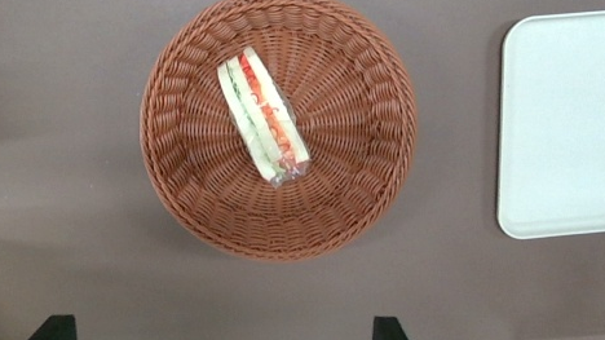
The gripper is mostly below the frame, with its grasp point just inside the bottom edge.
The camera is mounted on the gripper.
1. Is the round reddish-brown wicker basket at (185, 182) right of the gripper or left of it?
The round reddish-brown wicker basket? left.
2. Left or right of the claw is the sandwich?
From what I can see, right.
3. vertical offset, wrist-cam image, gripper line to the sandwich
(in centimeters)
Jog 4.1 centimetres up.
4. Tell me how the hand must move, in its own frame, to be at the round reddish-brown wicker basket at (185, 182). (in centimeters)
Move 7.7 centimetres left, 3.8 centimetres down and 40.6 centimetres forward.
